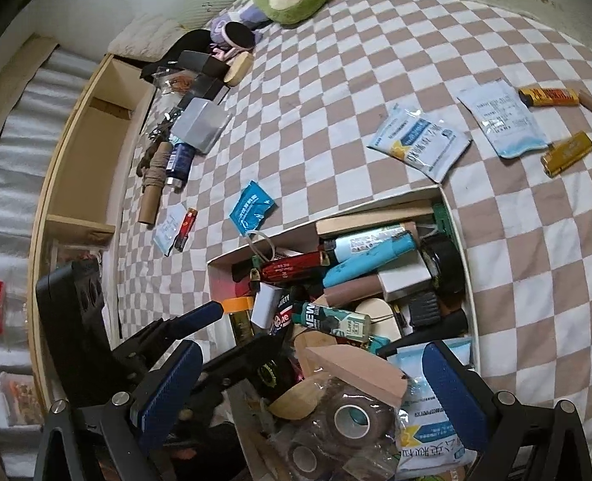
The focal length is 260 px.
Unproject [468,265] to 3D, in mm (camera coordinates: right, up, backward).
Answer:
(146, -18, -184)

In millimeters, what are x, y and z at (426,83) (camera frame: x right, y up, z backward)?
(148, 192, -238)

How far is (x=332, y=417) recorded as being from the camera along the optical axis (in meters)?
0.165

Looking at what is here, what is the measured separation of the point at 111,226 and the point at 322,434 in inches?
31.37

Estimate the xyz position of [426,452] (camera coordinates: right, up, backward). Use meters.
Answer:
(0.096, -0.155, -0.126)

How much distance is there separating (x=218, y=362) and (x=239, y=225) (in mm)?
257

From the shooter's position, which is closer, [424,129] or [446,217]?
[446,217]

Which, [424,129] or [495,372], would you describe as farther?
[424,129]

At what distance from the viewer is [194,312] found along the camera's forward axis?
0.720 feet

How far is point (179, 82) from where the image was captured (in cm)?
54.1

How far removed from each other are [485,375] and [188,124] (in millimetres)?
580

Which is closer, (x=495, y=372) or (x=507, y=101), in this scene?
(x=495, y=372)

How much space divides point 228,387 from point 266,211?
9.62 inches

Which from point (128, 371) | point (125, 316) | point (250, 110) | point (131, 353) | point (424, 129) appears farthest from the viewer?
point (125, 316)

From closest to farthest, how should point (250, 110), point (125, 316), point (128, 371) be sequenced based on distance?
point (128, 371) < point (250, 110) < point (125, 316)

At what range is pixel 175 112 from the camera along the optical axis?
560 millimetres

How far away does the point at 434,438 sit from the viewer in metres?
0.129

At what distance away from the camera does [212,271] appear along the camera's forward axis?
310 mm

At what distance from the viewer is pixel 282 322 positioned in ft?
0.819

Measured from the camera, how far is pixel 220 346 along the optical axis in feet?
0.927

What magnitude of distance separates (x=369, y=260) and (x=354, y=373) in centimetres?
8.5

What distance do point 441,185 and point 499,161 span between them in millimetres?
66

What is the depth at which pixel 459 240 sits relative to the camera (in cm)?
15.3
